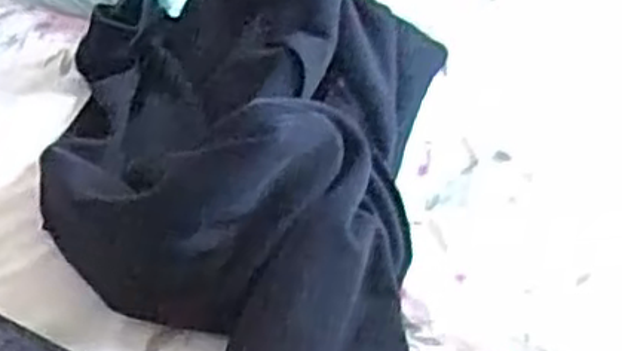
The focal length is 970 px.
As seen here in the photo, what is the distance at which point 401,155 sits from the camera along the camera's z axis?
3.078 ft

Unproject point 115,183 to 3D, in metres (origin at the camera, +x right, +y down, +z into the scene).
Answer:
(-0.166, 0.007, 0.832)

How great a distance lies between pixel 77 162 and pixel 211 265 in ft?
0.521

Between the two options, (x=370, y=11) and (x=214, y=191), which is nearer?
(x=214, y=191)

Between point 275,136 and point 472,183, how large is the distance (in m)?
0.243

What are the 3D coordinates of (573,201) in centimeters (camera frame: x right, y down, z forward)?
(25.4, 2.5, 93.0)

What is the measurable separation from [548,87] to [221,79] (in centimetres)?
34.8

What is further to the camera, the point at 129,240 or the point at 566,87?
the point at 566,87

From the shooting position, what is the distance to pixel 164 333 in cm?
83.2

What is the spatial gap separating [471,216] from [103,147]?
35.5 centimetres

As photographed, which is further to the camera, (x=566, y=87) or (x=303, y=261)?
(x=566, y=87)

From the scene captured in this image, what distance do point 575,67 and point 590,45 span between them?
1.52 inches

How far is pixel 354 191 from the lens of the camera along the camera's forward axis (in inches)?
32.32

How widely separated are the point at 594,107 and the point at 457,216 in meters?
0.199

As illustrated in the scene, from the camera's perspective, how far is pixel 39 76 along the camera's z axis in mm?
1093

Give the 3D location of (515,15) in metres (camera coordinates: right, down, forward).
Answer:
(0.236, -0.184, 1.114)

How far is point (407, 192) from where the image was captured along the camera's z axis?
3.056 ft

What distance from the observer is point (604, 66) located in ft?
3.402

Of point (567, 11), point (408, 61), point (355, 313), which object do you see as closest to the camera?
point (355, 313)

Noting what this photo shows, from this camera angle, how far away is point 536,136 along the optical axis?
38.59 inches

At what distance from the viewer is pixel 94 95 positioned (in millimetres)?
1030

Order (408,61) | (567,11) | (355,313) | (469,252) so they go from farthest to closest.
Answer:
1. (567,11)
2. (408,61)
3. (469,252)
4. (355,313)

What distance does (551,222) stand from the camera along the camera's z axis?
910mm
